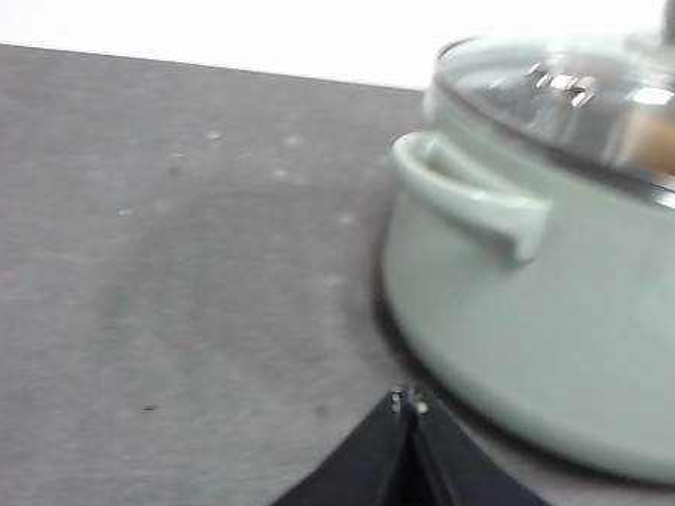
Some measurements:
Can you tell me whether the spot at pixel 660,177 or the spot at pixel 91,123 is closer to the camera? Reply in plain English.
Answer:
The spot at pixel 660,177 is nearer the lens.
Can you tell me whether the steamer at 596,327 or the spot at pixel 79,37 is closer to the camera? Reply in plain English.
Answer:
The steamer at 596,327 is nearer the lens.
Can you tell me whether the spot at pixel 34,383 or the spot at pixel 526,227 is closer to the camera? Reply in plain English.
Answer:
The spot at pixel 526,227 is nearer the lens.
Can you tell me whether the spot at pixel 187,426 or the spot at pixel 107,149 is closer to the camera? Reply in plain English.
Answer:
The spot at pixel 187,426 is nearer the lens.
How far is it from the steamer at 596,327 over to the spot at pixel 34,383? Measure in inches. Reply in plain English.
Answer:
Looks like 9.2 in.
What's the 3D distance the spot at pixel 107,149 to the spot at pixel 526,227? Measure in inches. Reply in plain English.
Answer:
They're about 14.6 in apart.
